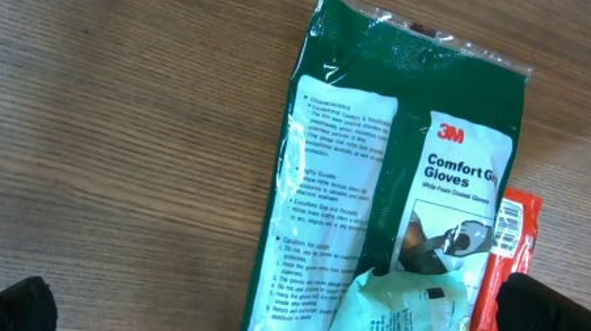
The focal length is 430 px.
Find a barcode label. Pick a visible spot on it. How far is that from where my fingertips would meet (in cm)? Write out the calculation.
Where the fingertips would meet: at (275, 300), depth ≈ 9.5 cm
Barcode label: at (510, 212), depth ≈ 23.8 cm
Forward = object depth − fingertip depth = 23.8 − 9.5 = 14.3 cm
Right of the fingertips ≈ 13.1 cm
Down from the fingertips ≈ 0.1 cm
Total distance = √(forward² + right² + down²) = √(14.3² + 13.1² + 0.1²) = 19.4 cm
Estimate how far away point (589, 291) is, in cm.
26.8
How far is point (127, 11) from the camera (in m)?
0.191
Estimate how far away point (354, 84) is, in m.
0.207
